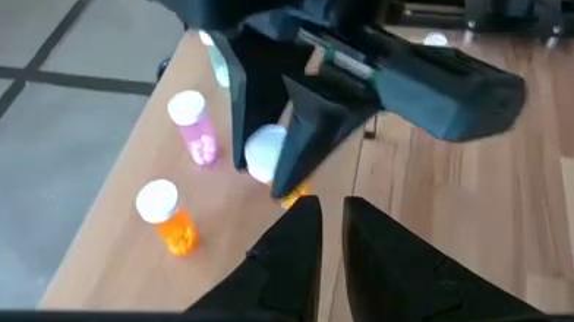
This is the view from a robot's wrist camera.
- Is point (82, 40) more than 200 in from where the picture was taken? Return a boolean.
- False
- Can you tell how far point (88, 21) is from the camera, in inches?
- Looks like 83.6 in.
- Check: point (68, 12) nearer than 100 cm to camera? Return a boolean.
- False
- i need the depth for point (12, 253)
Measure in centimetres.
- Around 147.9 cm.
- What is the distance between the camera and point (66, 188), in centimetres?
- Estimated at 159.9 cm.
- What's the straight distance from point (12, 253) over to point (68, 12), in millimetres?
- Looks like 1215 mm.
